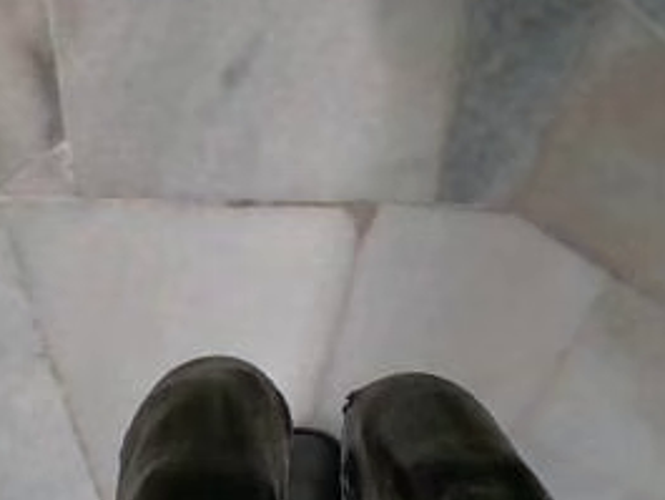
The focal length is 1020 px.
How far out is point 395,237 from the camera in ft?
2.14

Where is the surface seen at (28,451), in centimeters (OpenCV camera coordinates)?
(-19.8, 13.1, 63.3)

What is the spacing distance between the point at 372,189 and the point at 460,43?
0.11 metres

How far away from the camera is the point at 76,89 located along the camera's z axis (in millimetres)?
664

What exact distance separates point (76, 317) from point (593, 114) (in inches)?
14.05

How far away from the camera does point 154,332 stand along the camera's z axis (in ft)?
2.11

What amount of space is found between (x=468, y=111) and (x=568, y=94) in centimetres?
6.5

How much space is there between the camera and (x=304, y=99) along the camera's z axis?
2.172ft

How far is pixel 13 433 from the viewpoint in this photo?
0.63 meters

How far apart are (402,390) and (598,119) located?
1.954ft

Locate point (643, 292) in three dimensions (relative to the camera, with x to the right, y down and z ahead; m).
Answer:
(0.196, 0.028, 0.649)

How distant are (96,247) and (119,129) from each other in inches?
3.10

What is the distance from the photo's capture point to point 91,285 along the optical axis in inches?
25.45

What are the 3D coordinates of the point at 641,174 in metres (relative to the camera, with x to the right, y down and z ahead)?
(0.195, -0.046, 0.657)

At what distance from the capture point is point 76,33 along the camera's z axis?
669 mm

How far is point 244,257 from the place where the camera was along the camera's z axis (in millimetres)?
649

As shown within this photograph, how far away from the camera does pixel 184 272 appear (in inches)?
25.49

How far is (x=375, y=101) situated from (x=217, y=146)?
0.11m
